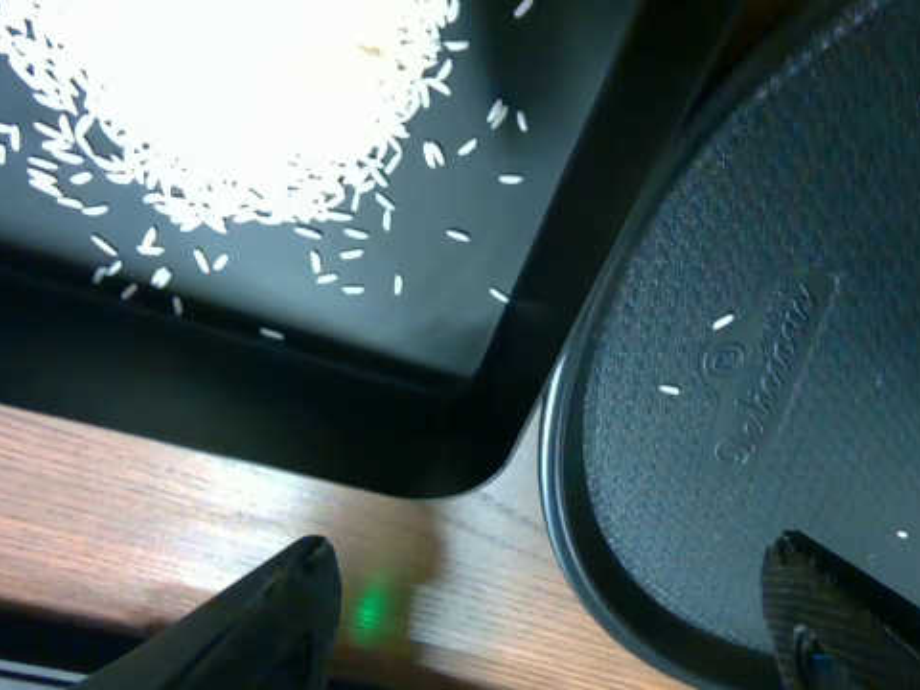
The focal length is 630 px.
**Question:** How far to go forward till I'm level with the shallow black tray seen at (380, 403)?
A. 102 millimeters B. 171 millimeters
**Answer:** A.

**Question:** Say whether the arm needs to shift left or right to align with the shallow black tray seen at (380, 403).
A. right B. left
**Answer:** B.

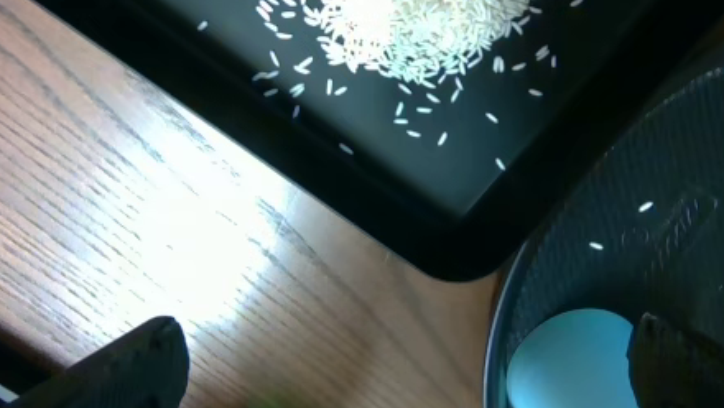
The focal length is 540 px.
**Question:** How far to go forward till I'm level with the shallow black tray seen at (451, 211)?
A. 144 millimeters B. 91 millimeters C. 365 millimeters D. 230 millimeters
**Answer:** A.

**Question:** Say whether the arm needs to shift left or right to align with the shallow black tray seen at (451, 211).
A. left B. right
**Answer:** B.

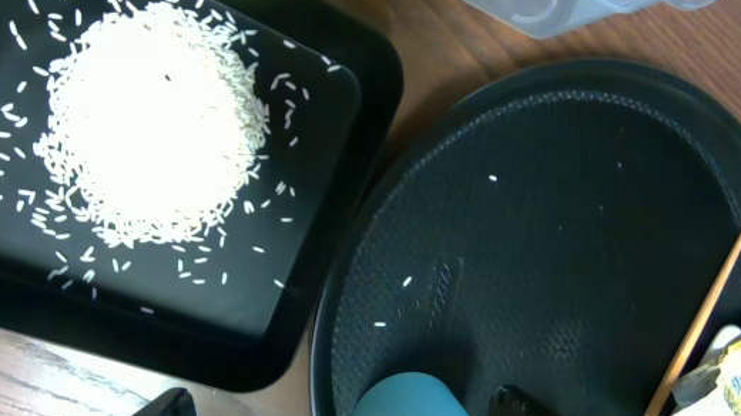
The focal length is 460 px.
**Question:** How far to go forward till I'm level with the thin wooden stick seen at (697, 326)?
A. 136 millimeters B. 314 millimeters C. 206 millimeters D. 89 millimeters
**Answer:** C.

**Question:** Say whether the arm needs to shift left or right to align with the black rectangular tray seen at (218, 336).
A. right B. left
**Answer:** B.

